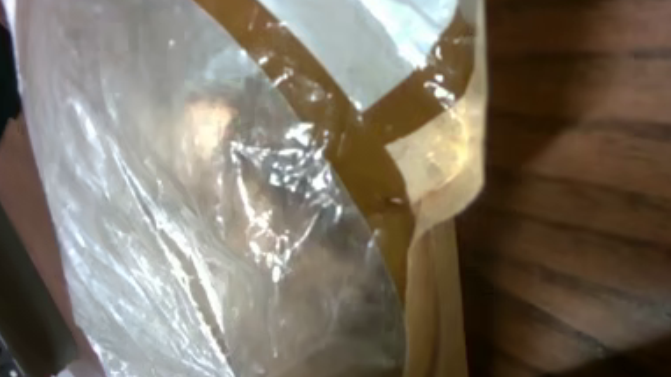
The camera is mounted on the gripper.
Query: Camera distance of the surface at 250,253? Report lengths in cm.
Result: Around 8.1 centimetres.
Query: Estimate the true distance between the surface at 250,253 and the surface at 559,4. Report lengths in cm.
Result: Approximately 5.1 centimetres.
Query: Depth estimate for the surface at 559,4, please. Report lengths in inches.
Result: It's about 2.4 inches away.
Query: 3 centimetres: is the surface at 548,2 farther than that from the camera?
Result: yes
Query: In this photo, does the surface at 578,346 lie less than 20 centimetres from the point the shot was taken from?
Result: yes
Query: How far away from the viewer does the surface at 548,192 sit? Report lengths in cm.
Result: Estimated at 7.1 centimetres.
